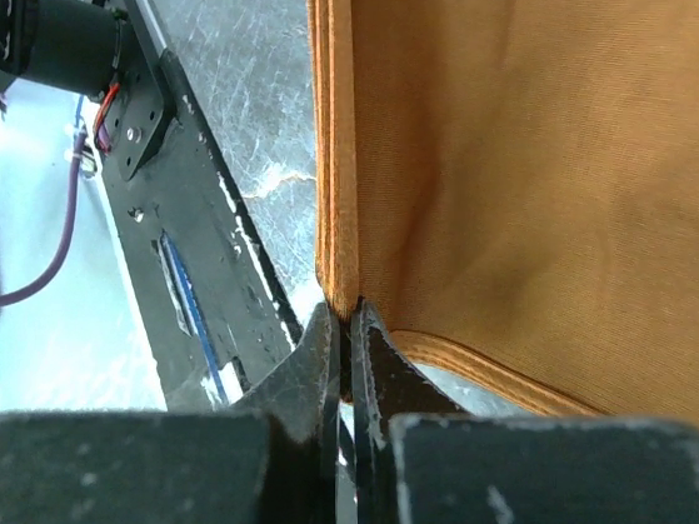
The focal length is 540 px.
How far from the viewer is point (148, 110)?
13.61 inches

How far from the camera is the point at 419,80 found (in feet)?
0.59

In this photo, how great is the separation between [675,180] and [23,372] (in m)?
0.57

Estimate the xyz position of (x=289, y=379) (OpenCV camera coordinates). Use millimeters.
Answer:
(-10, 20, 92)

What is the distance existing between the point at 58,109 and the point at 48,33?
187mm

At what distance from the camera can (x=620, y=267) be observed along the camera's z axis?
0.15 meters

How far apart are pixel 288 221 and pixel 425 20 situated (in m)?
0.11

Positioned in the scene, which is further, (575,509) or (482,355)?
(482,355)

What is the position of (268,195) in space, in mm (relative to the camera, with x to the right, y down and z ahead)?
(-40, -33, 267)

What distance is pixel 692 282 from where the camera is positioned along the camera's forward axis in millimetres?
138

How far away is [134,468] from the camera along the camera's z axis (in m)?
0.03

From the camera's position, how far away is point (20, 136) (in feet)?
1.94

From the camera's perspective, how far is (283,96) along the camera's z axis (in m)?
0.26

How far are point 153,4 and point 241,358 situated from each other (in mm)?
267

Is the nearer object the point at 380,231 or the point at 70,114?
the point at 380,231

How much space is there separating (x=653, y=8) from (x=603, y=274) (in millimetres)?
74

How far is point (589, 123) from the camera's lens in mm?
154

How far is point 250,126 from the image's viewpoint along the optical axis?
0.921 feet

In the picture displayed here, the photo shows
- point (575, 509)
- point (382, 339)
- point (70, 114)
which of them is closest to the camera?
point (575, 509)

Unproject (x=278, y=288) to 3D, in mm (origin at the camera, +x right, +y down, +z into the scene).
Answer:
(-33, 12, 256)

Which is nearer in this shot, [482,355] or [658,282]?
[658,282]

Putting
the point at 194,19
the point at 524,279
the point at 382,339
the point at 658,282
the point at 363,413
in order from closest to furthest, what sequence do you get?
the point at 363,413 → the point at 382,339 → the point at 658,282 → the point at 524,279 → the point at 194,19

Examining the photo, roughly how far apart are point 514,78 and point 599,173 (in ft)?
0.14
